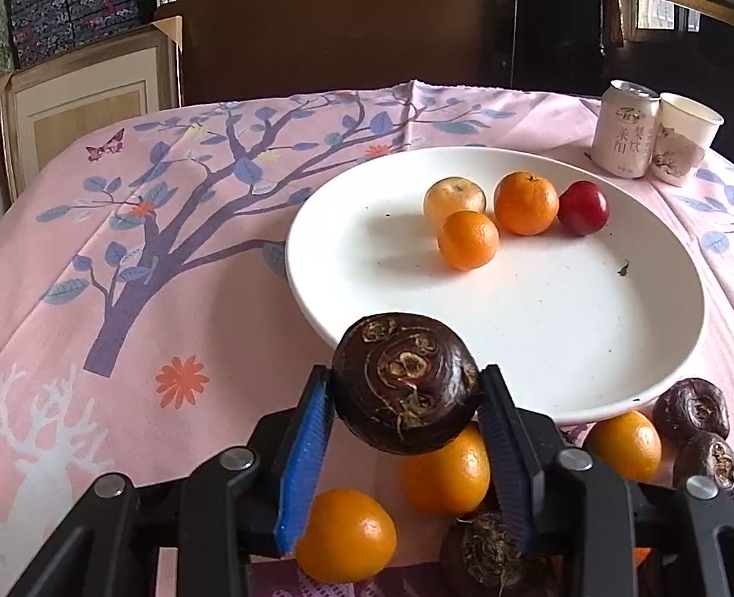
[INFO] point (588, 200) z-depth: 0.267 metres
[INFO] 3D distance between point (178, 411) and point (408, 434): 0.148 metres
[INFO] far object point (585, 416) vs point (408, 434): point (585, 416)
